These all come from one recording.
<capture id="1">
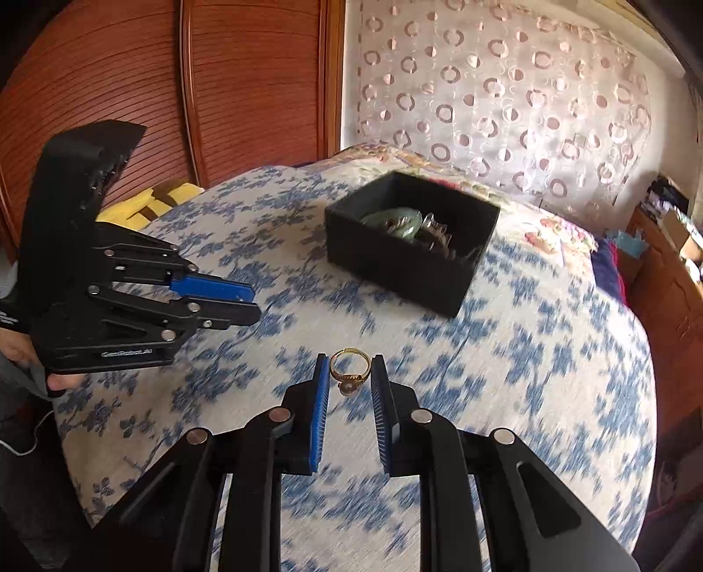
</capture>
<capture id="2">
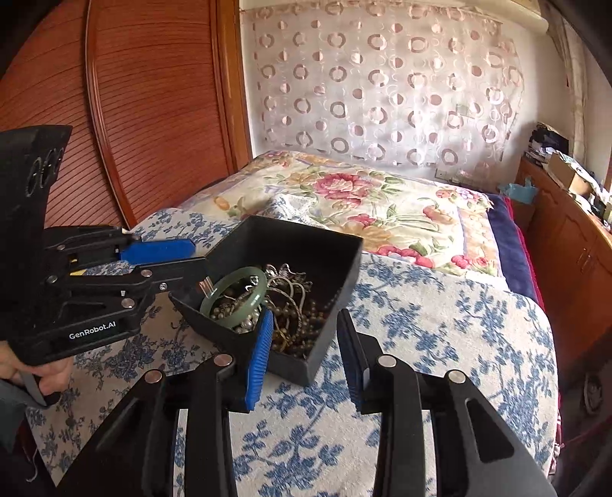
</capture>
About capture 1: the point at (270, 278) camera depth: 23.8 cm.
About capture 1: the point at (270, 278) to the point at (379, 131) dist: 218.9 cm.
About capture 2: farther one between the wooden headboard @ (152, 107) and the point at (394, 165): The point at (394, 165).
